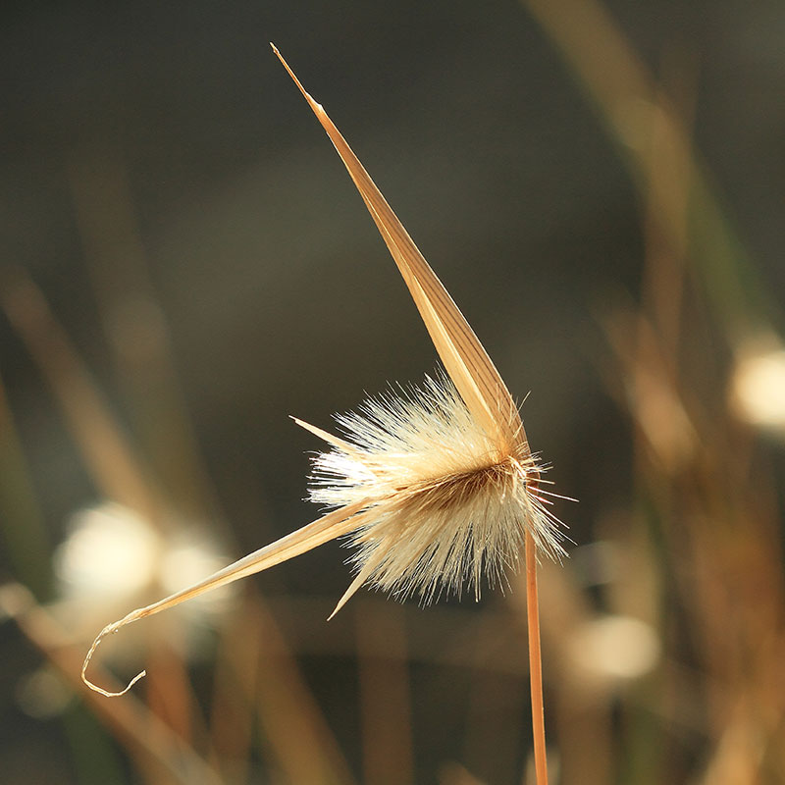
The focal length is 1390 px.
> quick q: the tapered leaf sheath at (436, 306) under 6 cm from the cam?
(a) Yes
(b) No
b
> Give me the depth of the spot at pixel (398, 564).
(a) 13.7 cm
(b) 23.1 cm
a
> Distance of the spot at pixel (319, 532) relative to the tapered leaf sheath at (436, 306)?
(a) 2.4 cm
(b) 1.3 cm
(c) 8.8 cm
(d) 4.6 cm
a
